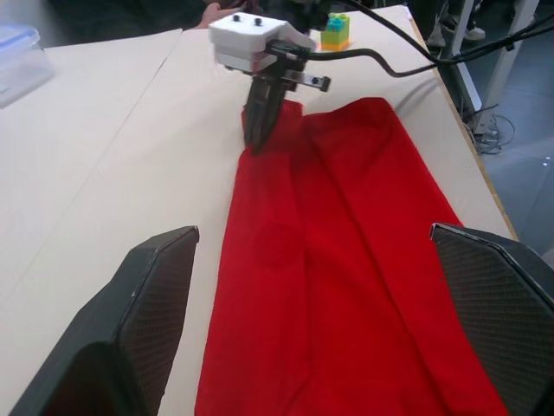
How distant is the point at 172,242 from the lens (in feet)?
0.270

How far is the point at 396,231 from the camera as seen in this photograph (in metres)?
0.241

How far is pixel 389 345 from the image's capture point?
0.190m

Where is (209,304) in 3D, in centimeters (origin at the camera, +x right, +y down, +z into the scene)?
(-4.4, 6.4, 22.3)

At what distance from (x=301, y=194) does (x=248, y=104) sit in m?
0.093

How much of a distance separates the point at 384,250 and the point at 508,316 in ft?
0.540

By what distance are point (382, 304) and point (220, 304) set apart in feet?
0.331

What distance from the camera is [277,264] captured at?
0.751ft

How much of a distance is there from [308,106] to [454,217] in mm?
195

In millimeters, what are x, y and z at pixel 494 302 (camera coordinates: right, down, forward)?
(47, 21, 72)

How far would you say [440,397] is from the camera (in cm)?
16.8

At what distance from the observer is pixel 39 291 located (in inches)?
9.76

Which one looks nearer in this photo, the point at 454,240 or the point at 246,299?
the point at 454,240

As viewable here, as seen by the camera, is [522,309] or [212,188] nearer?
[522,309]

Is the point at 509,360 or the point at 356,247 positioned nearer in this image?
the point at 509,360

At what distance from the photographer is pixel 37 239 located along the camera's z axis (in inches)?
11.39

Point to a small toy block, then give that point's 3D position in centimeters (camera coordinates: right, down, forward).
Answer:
[336,31], at (8.2, -23.7, 45.9)

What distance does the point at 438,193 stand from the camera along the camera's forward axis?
0.848ft
